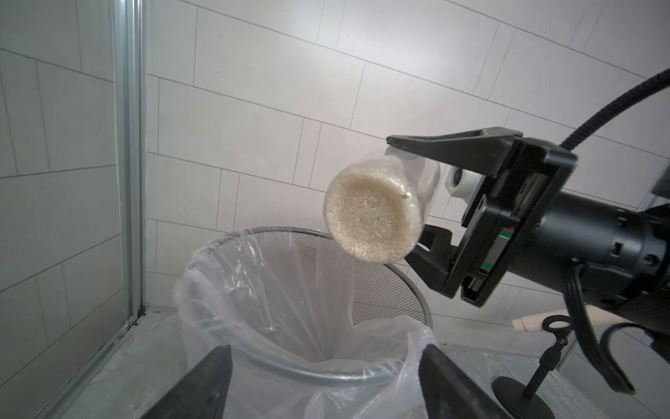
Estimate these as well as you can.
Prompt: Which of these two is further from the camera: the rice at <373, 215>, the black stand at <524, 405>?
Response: black stand

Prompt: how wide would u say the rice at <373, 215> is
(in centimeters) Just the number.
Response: 6.0

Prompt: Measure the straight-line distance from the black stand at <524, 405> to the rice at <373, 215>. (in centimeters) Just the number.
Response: 66.6

